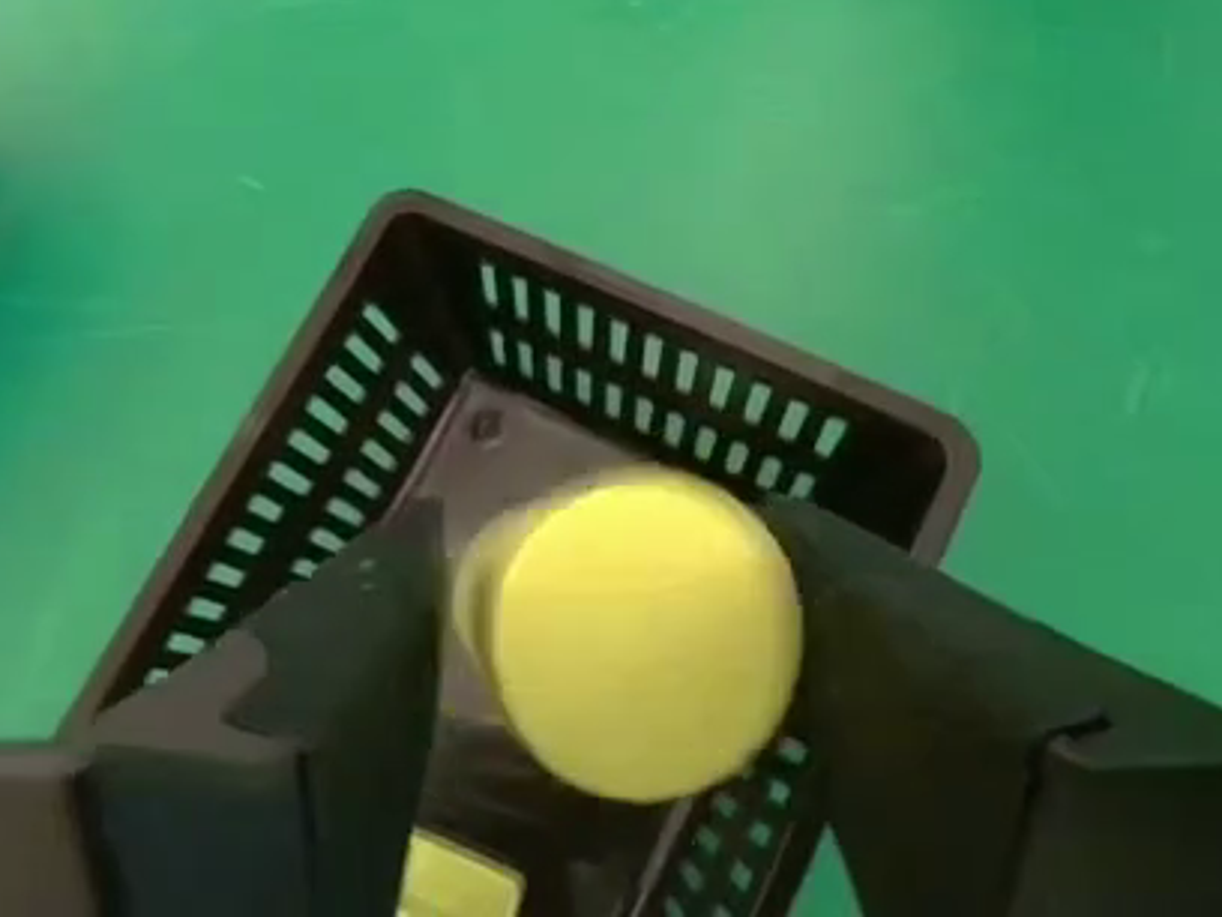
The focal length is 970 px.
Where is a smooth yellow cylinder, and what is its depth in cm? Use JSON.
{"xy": [630, 627], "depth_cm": 8.2}
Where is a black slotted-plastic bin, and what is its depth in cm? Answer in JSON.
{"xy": [744, 439], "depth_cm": 18.1}
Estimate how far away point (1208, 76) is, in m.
0.222
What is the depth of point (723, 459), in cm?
19.1
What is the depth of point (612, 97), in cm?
23.8
